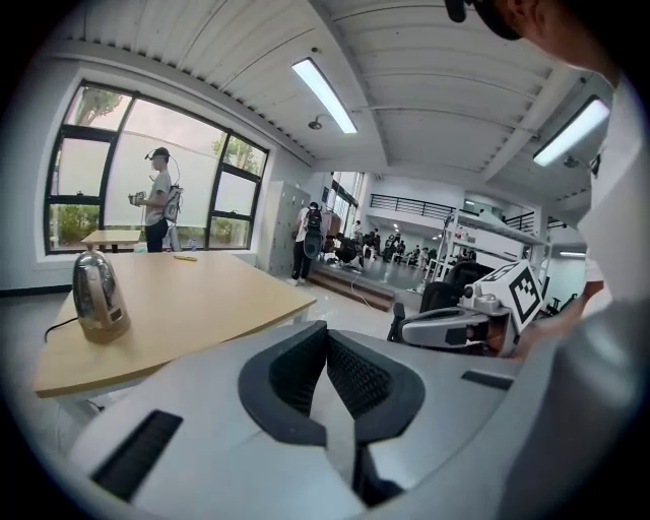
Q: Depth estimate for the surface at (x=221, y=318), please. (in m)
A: Somewhere near 0.42 m.
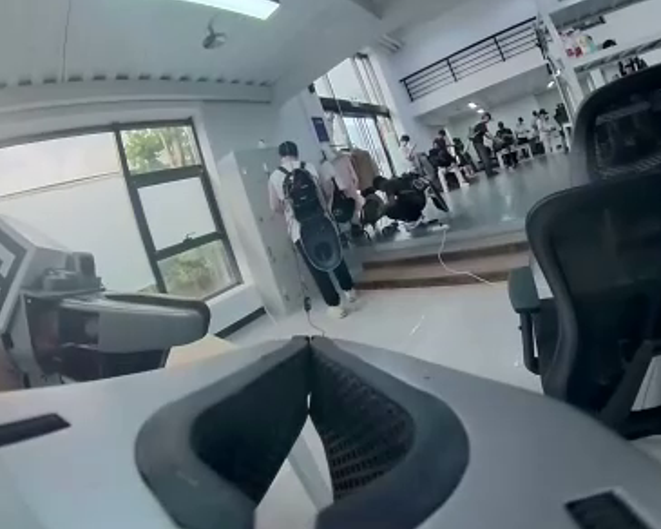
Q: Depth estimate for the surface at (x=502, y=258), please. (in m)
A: Somewhere near 2.23 m.
